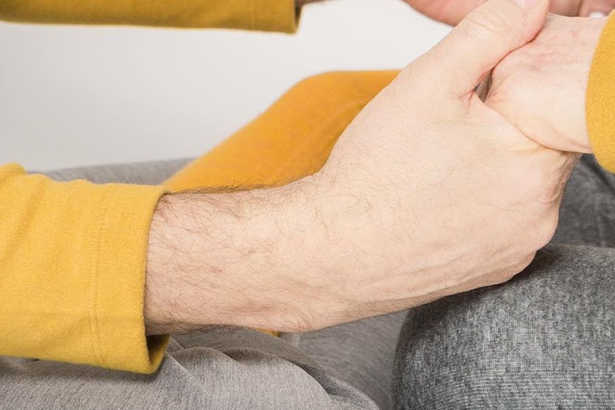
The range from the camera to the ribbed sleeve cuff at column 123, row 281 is 909 mm.
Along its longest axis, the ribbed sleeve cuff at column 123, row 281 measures 95 mm.
